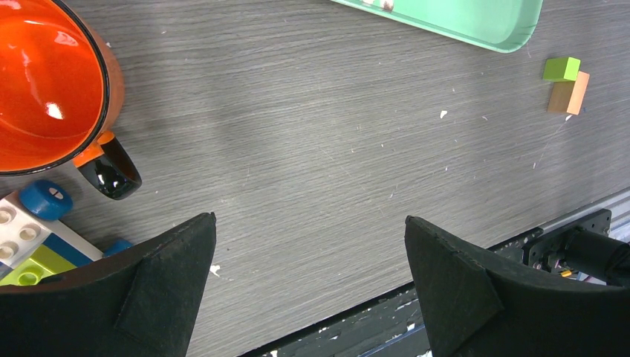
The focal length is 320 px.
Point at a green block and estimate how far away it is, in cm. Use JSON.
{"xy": [562, 68], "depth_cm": 37.7}
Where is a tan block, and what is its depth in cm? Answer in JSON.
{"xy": [567, 97], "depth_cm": 39.3}
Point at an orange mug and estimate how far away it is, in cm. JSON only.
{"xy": [45, 82], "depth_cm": 20.3}
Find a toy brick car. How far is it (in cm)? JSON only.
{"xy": [30, 238], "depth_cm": 19.7}
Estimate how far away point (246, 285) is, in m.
0.298
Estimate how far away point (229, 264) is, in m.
0.287
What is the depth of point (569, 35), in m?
0.398
